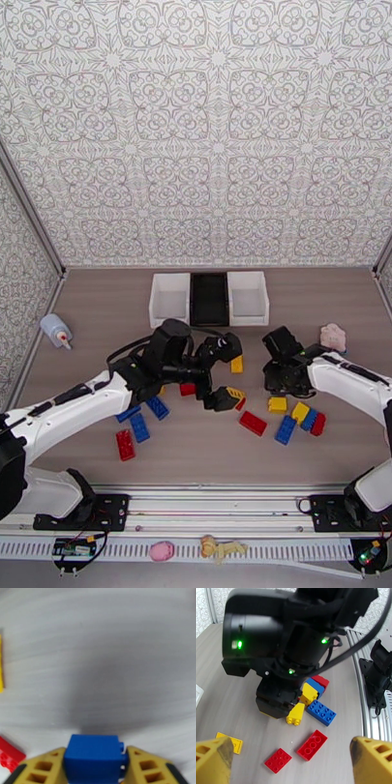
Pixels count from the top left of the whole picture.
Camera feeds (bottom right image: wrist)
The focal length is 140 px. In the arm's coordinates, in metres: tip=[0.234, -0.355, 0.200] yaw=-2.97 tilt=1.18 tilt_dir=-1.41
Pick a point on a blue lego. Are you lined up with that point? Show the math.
Blue lego: pixel (320, 712)
Where the gripper would land if it went straight down: (287, 765)
Offset right in the picture ≈ 0.075 m
Offset up in the picture ≈ 0.114 m
Picture right, in the arm's axes = (cos(yaw), sin(yaw)) = (cos(-2.97), sin(-2.97)) = (-0.985, -0.171)
Picture up, in the arm's axes = (-sin(yaw), cos(yaw)) = (0.171, -0.985)
Move = offset right × picture right + offset up × picture up = 0.075 × (-0.985, -0.171) + 0.114 × (0.171, -0.985) = (-0.054, -0.125) m
New position = tip + move = (0.234, -0.355) + (-0.054, -0.125) = (0.180, -0.480) m
Length of the move = √((-0.054)² + (-0.125)²) = 0.136 m
Lined up (within 0.02 m)? 0.136 ≥ 0.02, so no
